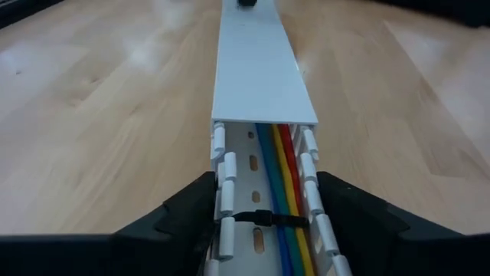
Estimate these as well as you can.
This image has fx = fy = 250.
distance left right from fingers to the flat white lid near 259,65?
left by 0.1 in

Would a move to the left bring the gripper in line with the white slotted channel near 223,184? True or false?
true

Tell me how much farther the gripper must advance to line up with the flat white lid near 259,65.
about 2.5 in

Which one, up or down in the camera frame, makes the tool point straight at the flat white lid near 259,65?
up

